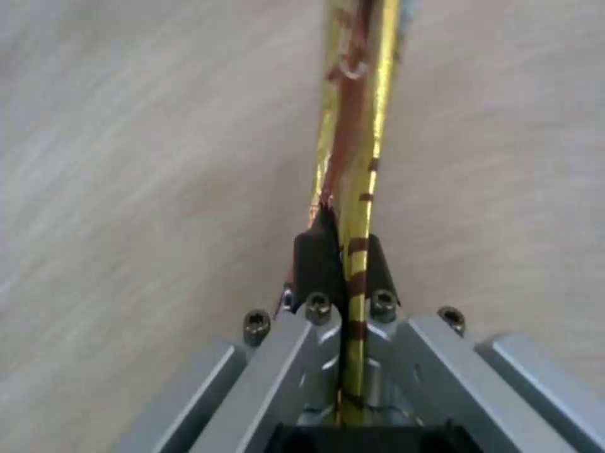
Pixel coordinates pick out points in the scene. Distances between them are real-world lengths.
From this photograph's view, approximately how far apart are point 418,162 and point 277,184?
8.2 cm

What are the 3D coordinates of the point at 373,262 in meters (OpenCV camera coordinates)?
(0.026, 0.010, 0.112)

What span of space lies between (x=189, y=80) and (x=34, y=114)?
7.9cm

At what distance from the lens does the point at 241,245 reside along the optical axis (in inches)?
6.01

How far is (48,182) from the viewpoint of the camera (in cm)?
15.1

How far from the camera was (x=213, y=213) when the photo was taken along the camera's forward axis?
15.6 centimetres

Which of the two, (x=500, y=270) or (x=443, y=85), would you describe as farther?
(x=443, y=85)

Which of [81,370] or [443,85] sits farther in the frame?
[443,85]

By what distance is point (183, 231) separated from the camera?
15.2cm

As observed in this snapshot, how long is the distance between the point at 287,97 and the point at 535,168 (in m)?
0.154

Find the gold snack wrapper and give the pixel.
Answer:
(353, 158)

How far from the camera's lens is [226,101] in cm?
17.3

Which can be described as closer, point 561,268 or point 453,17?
point 561,268

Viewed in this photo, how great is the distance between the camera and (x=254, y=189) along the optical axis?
0.161 meters

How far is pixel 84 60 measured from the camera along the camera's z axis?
6.73 inches

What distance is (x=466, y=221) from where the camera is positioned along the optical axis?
0.169 meters

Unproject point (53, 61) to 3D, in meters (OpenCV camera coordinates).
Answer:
(-0.139, -0.069, 0.169)

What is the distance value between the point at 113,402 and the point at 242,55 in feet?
0.495
